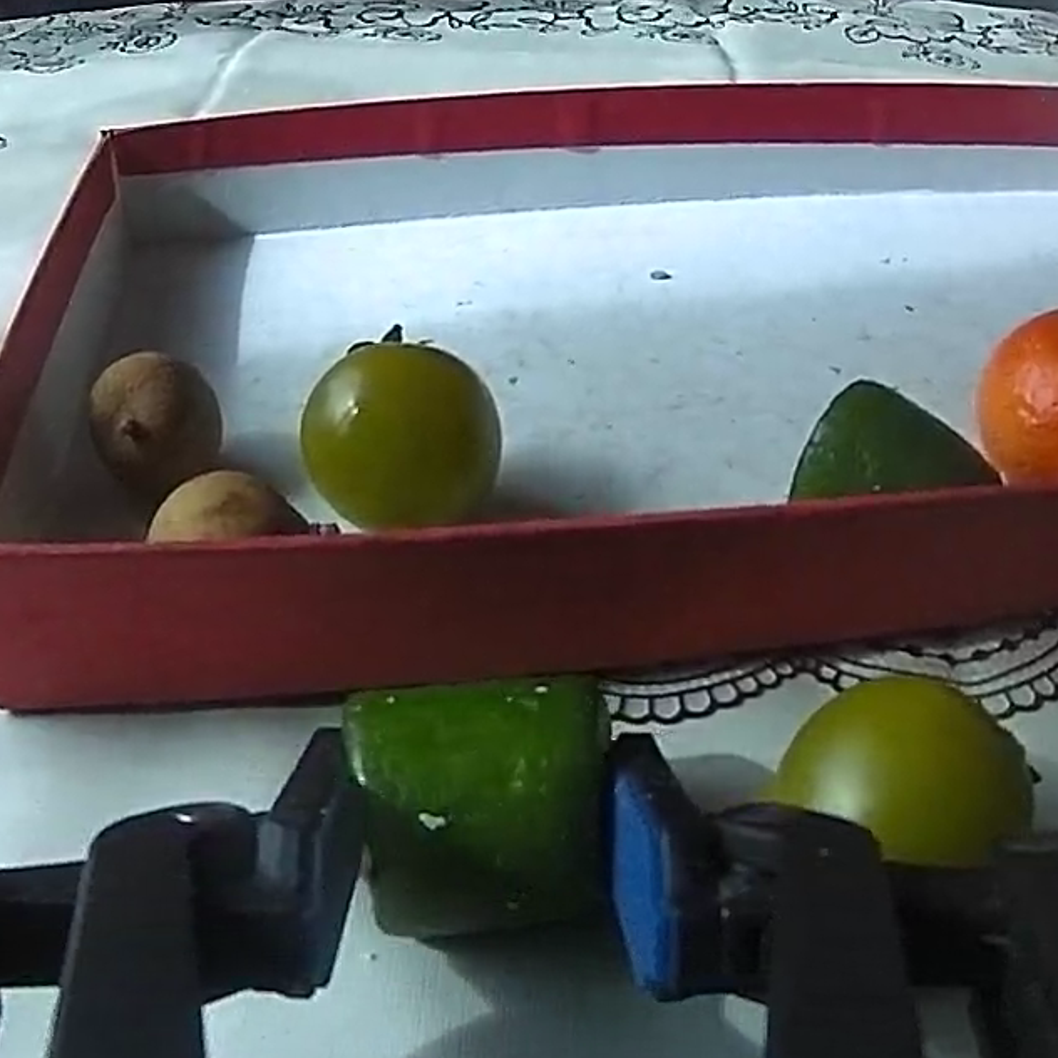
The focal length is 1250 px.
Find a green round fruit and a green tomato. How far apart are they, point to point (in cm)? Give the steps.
Green round fruit: pixel (899, 769), depth ~ 14.1 cm
Green tomato: pixel (397, 434), depth ~ 20.6 cm
Gap across the image ~ 7.6 cm
Depth gap = 20.6 - 14.1 = 6.5 cm
Straight-line distance = sqrt(gap across the image**2 + depth gap**2) = sqrt(7.6**2 + 6.5**2) = 10.0 cm
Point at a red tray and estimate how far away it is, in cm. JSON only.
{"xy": [690, 610], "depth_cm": 18.5}
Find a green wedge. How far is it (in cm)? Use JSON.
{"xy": [883, 447], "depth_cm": 19.8}
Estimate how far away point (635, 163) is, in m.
0.340
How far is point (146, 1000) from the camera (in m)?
0.073
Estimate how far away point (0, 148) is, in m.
0.427
